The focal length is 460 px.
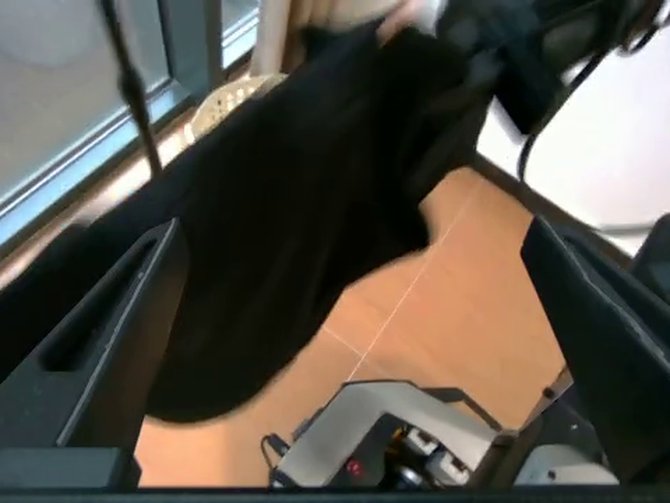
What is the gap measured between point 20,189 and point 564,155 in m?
1.645

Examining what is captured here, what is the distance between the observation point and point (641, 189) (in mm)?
1357

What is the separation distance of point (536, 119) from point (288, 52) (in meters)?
1.223

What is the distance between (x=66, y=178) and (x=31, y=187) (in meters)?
0.097

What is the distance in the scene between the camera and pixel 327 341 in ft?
4.292

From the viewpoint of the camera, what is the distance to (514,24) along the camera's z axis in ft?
0.997

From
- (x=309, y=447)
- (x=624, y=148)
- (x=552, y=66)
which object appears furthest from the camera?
(x=624, y=148)

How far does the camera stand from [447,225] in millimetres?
1555

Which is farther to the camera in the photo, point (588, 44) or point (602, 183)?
point (602, 183)

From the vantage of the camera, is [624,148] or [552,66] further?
[624,148]

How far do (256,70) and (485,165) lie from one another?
0.859 metres

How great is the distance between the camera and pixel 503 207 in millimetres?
1630

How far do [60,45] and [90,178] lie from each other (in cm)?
38.4

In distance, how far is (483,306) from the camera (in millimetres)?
1453

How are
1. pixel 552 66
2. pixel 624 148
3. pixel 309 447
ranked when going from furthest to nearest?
1. pixel 624 148
2. pixel 309 447
3. pixel 552 66

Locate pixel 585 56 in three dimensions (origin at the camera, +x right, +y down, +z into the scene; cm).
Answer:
(17.8, -13.9, 32.2)

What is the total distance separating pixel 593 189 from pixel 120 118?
1532 millimetres

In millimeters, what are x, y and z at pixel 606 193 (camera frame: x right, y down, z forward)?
(856, -183, 1436)

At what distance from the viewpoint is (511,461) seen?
1.445 feet

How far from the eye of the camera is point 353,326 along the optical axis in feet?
4.412

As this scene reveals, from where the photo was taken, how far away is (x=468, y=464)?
1014 millimetres

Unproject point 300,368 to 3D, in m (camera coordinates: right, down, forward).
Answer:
(-0.097, 0.325, 1.261)

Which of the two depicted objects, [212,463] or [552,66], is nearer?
[552,66]
